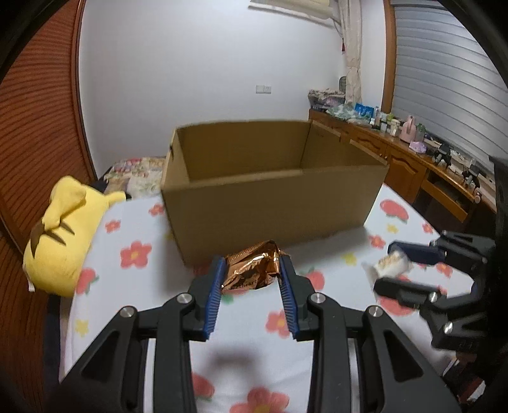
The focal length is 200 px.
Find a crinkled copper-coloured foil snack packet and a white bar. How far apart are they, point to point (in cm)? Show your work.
Crinkled copper-coloured foil snack packet: pixel (252, 268), depth ≈ 10.8 cm
White bar: pixel (392, 263), depth ≈ 12.5 cm
Difference in the image plane ≈ 11.4 cm
Depth difference = 12.5 − 10.8 = 1.7 cm
Total distance = √(difference in the image plane² + depth difference²) = √(11.4² + 1.7²) = 11.5 cm
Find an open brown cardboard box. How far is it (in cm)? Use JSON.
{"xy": [276, 193], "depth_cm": 19.8}
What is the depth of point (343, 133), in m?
1.605
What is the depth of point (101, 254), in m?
0.235
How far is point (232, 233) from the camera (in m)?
0.217
